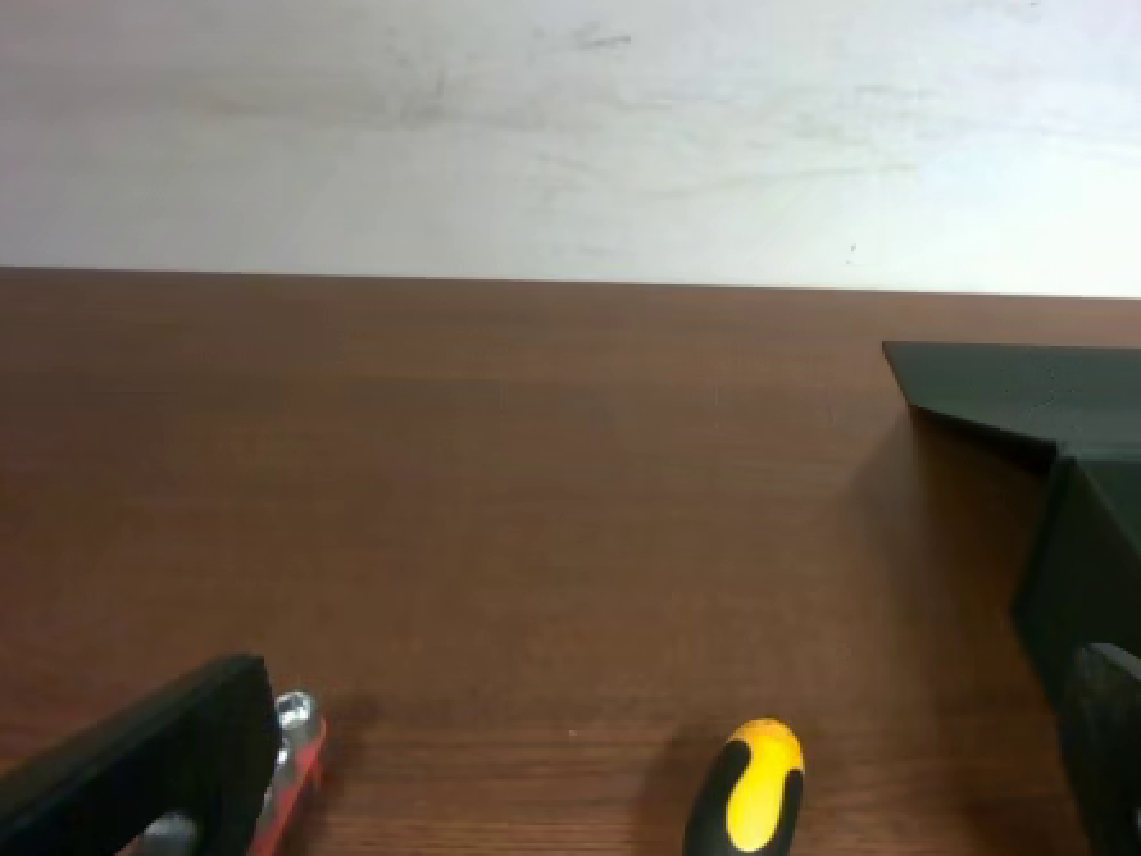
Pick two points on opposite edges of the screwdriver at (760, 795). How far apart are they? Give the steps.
Actual size ≈ 2.8 cm
Endpoints: (704, 782), (799, 805)
Size in pixels = sqrt((799 - 704)^2 + (805 - 782)^2) = 98 px
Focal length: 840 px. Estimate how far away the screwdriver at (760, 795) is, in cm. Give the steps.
Distance = focal length * actual size / size in pixels = 840 * 2.8 / 98 = 24.0 cm
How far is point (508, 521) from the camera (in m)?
0.385
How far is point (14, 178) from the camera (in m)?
0.589
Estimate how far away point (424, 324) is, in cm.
55.9
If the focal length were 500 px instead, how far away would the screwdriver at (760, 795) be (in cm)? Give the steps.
Distance = focal length * actual size / size in pixels = 500 * 2.8 / 98 = 14.3 cm
